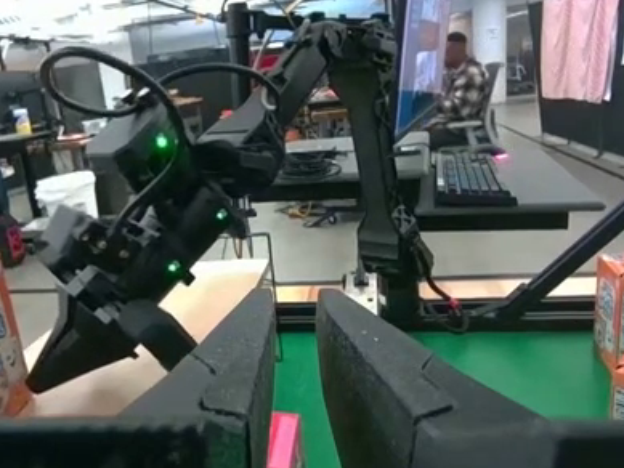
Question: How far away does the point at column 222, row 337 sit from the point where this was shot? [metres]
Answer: Roughly 0.08 m

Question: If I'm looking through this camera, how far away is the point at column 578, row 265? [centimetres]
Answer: Roughly 70 cm

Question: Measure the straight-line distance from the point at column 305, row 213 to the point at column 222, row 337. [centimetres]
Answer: Roughly 409 cm

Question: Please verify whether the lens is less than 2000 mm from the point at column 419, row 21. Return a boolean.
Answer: True

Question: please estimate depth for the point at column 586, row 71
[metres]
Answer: Roughly 4.90 m

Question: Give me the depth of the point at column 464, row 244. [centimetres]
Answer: Roughly 351 cm

